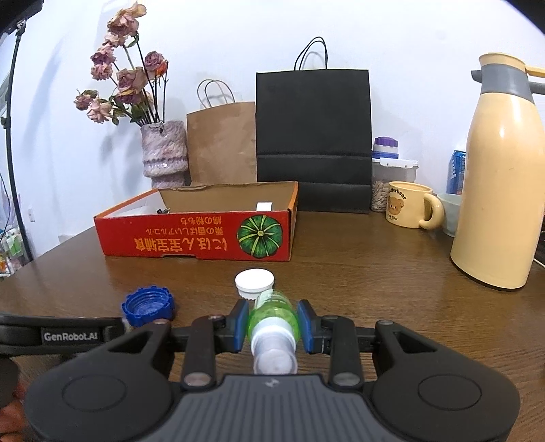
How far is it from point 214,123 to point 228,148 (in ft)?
0.28

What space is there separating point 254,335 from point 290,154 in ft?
1.61

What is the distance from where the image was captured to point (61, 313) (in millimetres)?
223

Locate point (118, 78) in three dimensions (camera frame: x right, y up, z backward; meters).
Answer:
(-0.376, 0.407, -0.426)

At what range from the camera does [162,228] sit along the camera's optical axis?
0.34m

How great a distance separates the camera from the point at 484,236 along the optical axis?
23.9 cm

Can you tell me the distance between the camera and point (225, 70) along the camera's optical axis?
0.58 metres

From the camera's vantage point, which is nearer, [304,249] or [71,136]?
[304,249]

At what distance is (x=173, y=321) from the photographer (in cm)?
22.9

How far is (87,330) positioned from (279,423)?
144mm

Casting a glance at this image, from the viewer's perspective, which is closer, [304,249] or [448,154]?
[304,249]

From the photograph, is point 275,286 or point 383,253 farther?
point 383,253

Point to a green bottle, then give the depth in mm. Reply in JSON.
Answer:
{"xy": [275, 313], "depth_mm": 117}

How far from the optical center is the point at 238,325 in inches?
3.98

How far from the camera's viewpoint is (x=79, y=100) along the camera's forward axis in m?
0.50

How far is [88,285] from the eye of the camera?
0.946ft

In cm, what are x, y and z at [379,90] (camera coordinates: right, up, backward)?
(27.3, 40.0, -52.0)

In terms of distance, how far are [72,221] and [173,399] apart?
134.3 cm
